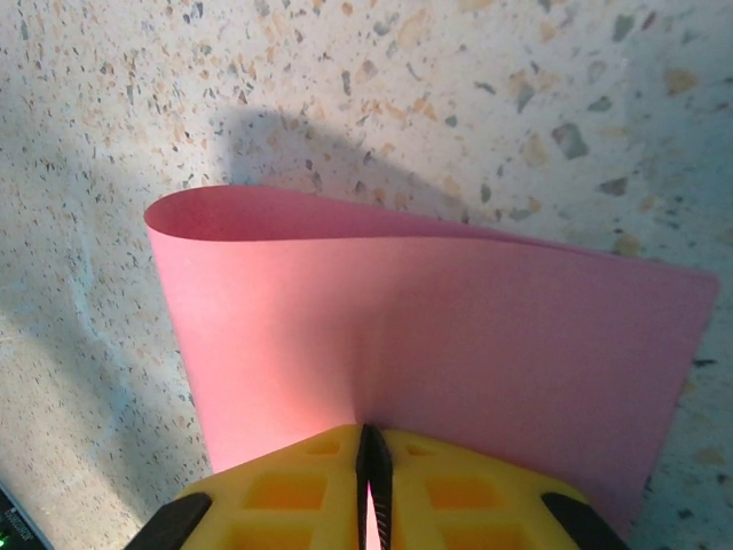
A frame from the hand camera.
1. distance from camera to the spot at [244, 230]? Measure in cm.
8.8 cm
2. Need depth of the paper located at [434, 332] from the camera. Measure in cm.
7.4 cm
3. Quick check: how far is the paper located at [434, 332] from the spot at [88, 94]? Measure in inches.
4.4 in
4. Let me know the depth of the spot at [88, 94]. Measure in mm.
118 mm
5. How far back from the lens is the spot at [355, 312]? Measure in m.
0.081 m
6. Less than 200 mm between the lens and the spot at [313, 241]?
yep
